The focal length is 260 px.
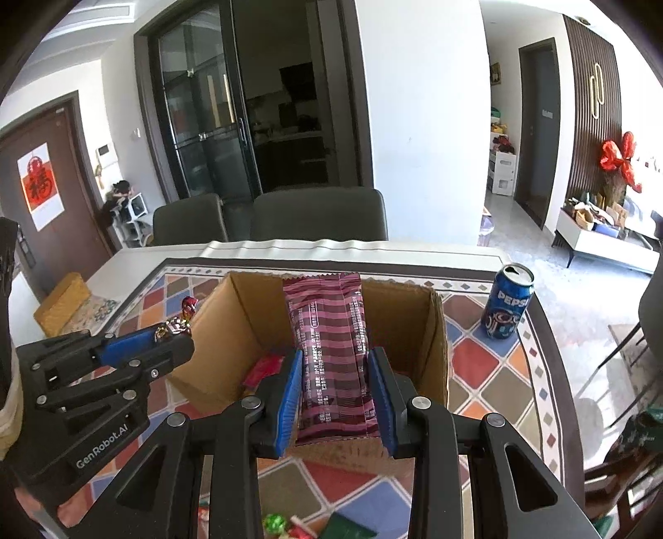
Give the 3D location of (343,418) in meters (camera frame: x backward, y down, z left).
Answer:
(-0.106, 0.061, -0.004)

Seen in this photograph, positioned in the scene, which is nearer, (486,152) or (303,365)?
(303,365)

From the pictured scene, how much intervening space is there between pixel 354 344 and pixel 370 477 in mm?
205

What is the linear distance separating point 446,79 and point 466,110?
176 millimetres

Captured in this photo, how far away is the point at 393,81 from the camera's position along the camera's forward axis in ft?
2.808

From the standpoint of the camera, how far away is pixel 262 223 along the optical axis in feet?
2.187

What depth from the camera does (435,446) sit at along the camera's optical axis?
55mm

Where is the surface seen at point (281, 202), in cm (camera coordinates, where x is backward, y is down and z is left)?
(-64.3, -22.0, 14.3)

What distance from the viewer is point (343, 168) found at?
1.410m

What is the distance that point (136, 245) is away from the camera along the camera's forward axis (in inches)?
63.85

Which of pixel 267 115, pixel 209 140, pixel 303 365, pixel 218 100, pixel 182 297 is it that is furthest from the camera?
pixel 267 115

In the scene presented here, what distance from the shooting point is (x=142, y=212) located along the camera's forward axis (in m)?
1.612

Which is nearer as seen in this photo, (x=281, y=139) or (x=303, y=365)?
(x=303, y=365)

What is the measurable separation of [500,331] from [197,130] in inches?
74.25

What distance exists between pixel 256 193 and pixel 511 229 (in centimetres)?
227.2

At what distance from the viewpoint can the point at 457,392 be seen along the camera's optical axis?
282 millimetres

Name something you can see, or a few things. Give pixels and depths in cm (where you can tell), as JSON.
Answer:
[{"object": "blue Pepsi can", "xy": [508, 301], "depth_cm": 28.6}, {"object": "open cardboard box", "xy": [435, 328], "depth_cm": 20.7}, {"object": "long maroon-striped snack packet", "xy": [327, 348], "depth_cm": 11.9}, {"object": "yellow cushion", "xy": [62, 303]}, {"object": "pink packet", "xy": [261, 369], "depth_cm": 30.8}]

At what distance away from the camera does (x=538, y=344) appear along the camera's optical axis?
0.306 meters
